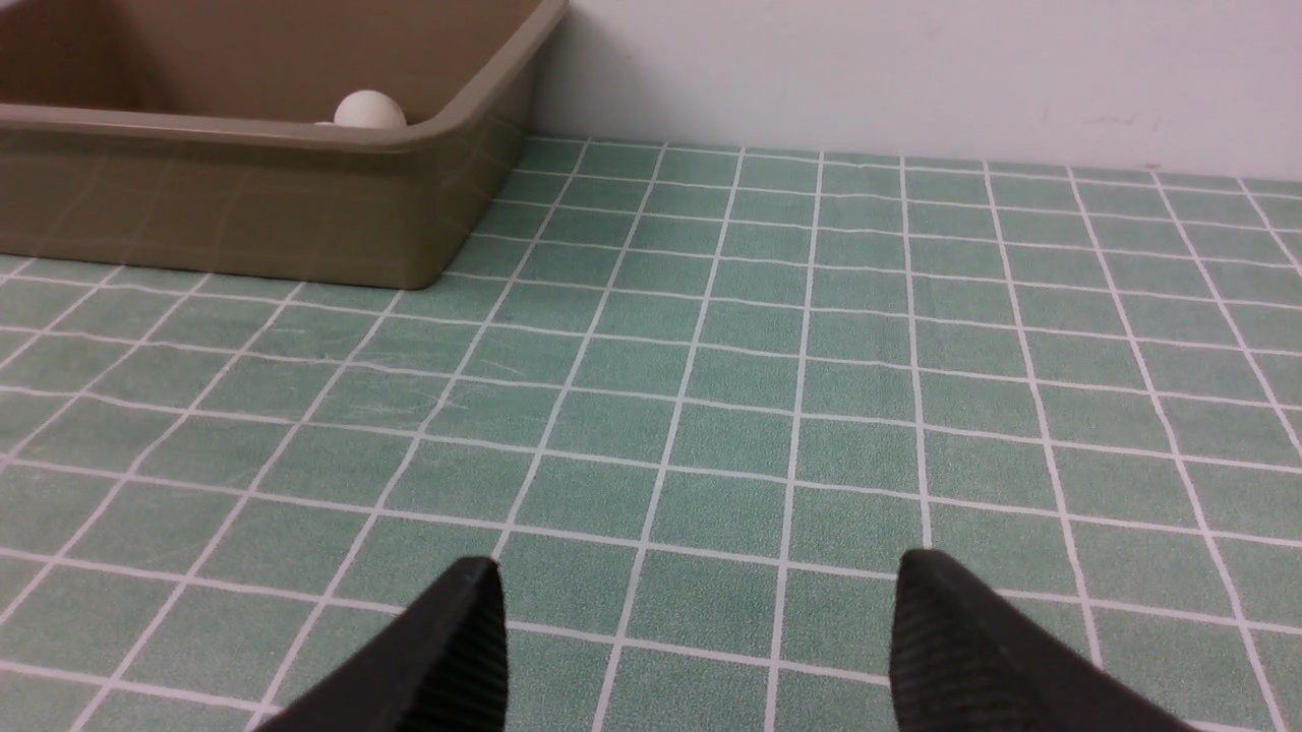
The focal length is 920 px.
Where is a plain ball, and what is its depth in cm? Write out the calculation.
Location: (368, 110)
Endpoints: (338, 106), (401, 111)
Apparent size = √((401 − 338)² + (111 − 106)²) = 63 px
Actual size ≈ 3.5 cm
Distance = focal length × actual size ÷ apparent size = 920 × 3.5 ÷ 63 = 51.1 cm
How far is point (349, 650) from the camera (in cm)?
28.2
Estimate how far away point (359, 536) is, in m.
0.319
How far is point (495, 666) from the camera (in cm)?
10.7
